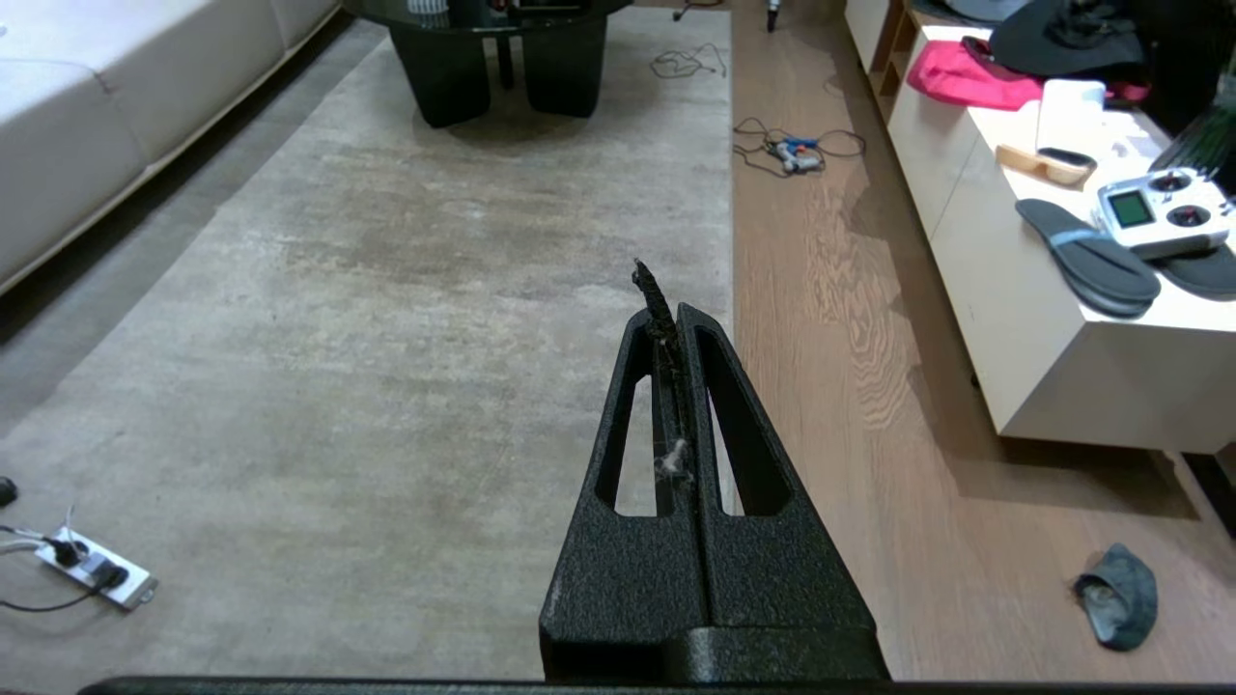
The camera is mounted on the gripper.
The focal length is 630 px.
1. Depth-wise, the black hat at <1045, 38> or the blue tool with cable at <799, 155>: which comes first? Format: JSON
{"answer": "black hat"}
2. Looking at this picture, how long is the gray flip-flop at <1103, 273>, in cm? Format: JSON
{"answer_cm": 23.2}
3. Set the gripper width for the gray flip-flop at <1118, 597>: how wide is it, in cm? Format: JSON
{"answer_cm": 13.1}
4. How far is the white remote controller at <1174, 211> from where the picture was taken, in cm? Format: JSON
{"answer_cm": 98.8}
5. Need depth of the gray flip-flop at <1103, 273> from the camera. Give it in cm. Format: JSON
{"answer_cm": 93.9}
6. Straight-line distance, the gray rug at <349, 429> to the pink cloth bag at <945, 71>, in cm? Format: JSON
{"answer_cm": 152.8}
